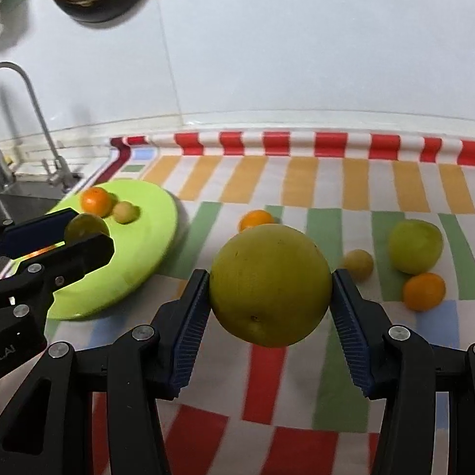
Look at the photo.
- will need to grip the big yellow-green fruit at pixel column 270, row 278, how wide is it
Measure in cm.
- about 4.6 cm
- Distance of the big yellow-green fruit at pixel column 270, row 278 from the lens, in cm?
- about 10.0 cm
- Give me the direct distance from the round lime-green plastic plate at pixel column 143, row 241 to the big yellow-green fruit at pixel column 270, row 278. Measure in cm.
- about 24.1 cm
